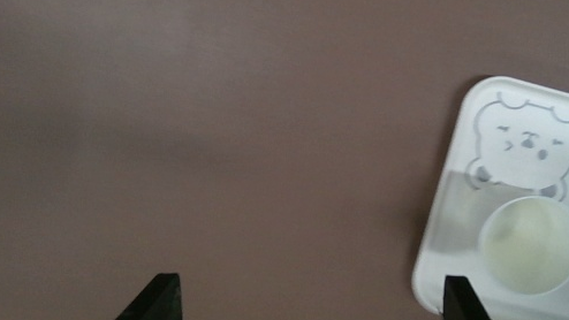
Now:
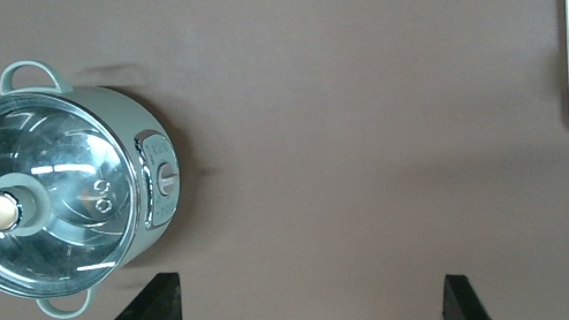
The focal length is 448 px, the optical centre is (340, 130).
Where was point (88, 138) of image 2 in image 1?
out of view
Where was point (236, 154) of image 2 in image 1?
out of view
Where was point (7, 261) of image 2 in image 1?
out of view
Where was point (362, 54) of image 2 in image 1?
[150, 80]
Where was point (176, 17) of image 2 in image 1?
out of view
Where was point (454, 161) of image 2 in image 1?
[233, 277]
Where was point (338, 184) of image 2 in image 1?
[58, 251]
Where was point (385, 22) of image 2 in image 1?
[197, 46]
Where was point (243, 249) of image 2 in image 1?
out of view
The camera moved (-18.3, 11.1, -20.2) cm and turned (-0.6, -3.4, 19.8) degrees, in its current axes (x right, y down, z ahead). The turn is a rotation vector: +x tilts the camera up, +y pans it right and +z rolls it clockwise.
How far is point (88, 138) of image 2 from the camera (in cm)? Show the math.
In image 1: out of view, so can't triangulate
Estimated depth ~ 52.7 cm
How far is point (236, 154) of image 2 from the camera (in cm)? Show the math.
In image 1: out of view, so can't triangulate
Estimated depth ~ 63.3 cm
